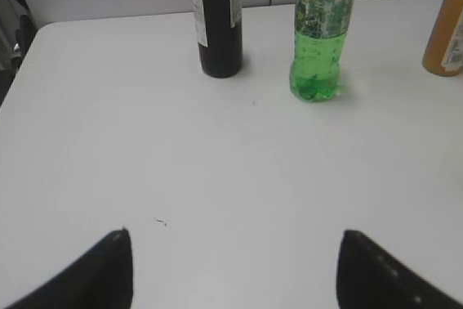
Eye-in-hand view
**If the wrist camera were rolled a half turn about its viewing axis before the shot, which side of the wine bottle @ column 217, row 26 would the sprite appear on, right or left?**
left

**From this camera angle, which side of the sprite should you avoid searching to find the wine bottle @ column 217, row 26: right or left?**
right

